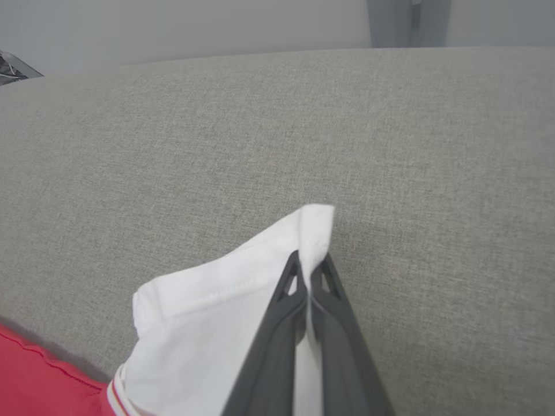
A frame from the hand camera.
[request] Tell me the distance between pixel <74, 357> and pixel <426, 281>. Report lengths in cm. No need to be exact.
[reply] about 21 centimetres
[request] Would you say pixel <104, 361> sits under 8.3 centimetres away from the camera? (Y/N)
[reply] N
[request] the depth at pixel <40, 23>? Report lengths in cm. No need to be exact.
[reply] about 62 centimetres
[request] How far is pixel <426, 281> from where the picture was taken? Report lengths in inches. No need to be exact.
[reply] about 5 inches
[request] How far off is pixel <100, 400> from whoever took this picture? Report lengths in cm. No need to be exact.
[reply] about 15 centimetres
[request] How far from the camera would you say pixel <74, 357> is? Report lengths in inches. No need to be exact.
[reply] about 7 inches
